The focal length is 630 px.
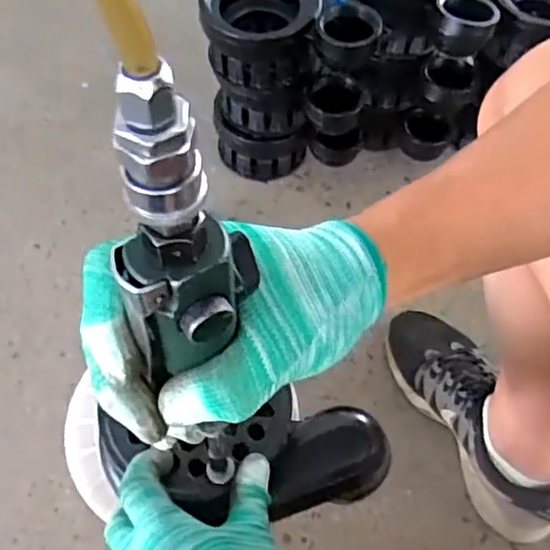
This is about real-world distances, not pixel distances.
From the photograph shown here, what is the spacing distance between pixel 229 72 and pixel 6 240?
39.4 cm

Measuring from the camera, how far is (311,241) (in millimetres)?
289

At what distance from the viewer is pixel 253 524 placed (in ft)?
1.247

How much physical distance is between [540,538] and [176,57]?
83.5cm

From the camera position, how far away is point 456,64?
826 millimetres

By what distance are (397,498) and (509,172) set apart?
52.0 cm

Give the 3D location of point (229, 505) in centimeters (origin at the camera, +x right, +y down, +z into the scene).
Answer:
(-2.9, 14.7, 40.1)

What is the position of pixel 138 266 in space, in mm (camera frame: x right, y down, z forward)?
(-45, -3, 209)

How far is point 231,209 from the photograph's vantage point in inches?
35.41

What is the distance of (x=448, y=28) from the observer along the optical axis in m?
0.715

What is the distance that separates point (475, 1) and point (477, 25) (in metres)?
0.053

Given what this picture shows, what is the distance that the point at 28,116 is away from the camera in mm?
1010

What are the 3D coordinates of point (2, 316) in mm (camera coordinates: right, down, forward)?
(-351, 53, 815)

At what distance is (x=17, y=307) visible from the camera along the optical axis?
834 millimetres

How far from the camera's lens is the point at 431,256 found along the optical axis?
30.2 centimetres

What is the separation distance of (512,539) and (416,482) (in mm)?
116

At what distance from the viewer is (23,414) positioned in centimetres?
74.7
